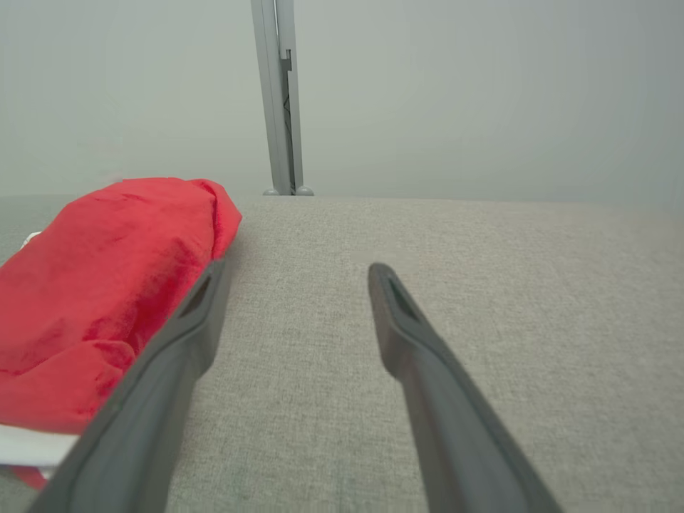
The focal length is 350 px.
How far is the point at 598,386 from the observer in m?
0.202

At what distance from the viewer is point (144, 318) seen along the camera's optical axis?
0.185 meters

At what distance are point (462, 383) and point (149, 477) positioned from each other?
0.059 meters

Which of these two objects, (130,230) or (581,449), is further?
(130,230)

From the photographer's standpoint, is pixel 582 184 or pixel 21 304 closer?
pixel 21 304

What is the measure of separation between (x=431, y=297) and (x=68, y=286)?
0.241 meters

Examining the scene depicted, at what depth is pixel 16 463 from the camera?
0.475 ft

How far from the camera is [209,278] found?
0.310 ft

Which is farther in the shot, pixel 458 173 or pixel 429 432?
pixel 458 173

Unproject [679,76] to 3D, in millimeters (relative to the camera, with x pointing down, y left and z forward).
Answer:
(-272, -511, 548)

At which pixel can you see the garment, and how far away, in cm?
(76,306), 18.4 cm

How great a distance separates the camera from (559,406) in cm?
19.2

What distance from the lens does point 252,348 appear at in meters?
0.215

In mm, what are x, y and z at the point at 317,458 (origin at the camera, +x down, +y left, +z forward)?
(96, 12, 165)

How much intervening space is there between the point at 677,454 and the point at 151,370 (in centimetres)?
23.6

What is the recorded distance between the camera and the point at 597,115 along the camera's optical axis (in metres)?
0.595

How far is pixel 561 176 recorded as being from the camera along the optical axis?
65.6 centimetres

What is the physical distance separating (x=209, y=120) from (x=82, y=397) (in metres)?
0.627
